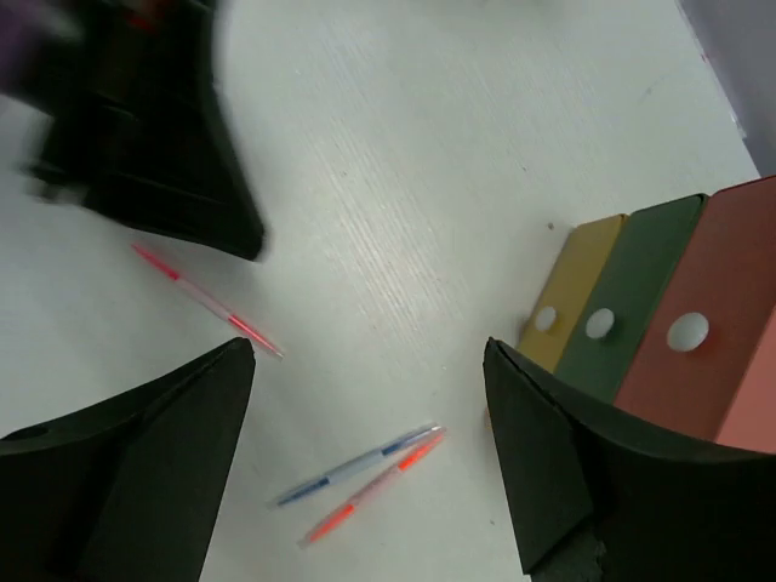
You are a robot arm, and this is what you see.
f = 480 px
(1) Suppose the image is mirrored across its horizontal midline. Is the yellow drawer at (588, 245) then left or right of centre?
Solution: right
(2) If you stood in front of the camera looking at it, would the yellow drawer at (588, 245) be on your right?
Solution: no
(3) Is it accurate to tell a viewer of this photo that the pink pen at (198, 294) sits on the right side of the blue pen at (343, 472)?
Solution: no
